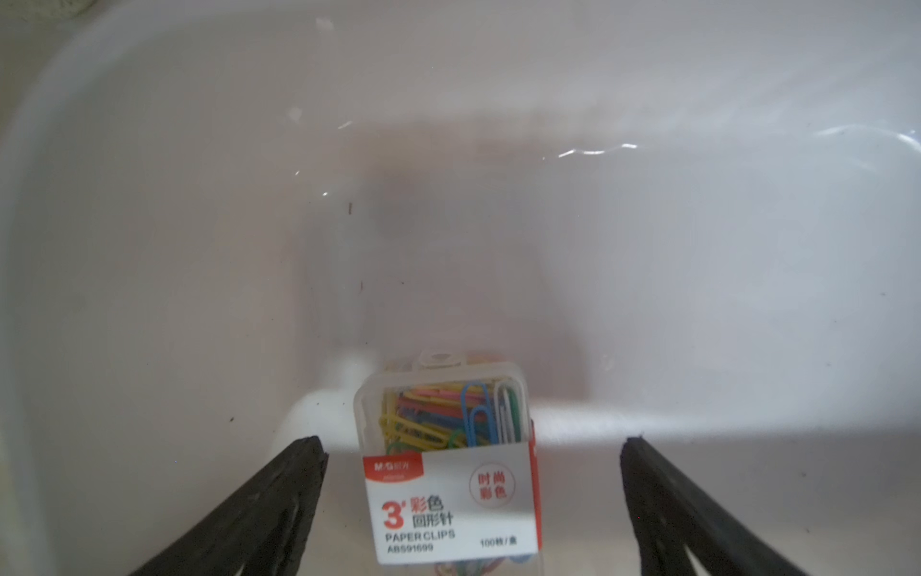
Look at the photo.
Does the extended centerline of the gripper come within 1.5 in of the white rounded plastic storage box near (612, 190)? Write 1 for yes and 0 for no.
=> 0
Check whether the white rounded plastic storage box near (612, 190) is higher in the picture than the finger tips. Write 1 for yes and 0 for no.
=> 1
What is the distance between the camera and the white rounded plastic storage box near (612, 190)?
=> Roughly 4.0 in
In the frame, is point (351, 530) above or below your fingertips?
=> Below
